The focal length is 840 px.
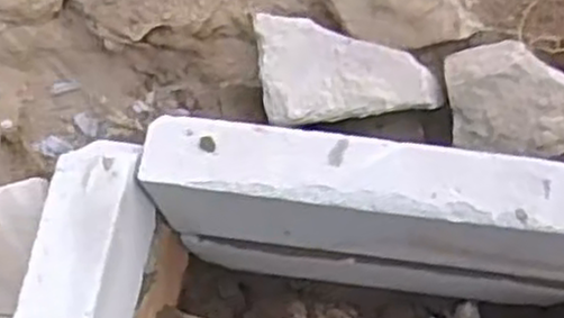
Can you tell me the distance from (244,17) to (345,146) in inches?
10.29

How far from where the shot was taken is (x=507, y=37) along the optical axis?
3.277 ft

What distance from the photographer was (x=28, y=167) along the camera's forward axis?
3.434 feet

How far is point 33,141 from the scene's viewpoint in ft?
3.43

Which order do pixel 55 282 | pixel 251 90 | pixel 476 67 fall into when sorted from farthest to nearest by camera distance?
pixel 251 90 > pixel 476 67 > pixel 55 282

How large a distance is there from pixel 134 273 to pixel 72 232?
0.342ft

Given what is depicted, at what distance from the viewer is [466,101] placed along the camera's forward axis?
93.3 centimetres

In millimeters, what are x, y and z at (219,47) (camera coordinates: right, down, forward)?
(-77, -137, 1036)

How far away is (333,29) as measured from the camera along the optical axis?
1.00m

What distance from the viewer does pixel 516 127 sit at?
92.4 cm

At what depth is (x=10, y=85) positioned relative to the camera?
1014 mm

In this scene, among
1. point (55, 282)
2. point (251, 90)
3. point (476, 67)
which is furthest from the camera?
point (251, 90)

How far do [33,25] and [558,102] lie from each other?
24.13 inches

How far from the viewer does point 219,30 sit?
1.02 meters

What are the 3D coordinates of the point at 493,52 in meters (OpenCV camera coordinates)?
(0.239, -0.120, 0.937)

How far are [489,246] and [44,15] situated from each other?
1.943 ft

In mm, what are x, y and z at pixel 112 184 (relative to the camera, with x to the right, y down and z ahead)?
(-167, 26, 836)

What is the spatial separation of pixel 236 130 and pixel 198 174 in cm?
5.9

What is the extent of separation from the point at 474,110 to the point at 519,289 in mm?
255

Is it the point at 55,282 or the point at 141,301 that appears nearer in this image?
the point at 55,282

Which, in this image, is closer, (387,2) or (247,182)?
(247,182)

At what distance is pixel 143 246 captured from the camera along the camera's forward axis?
3.020ft
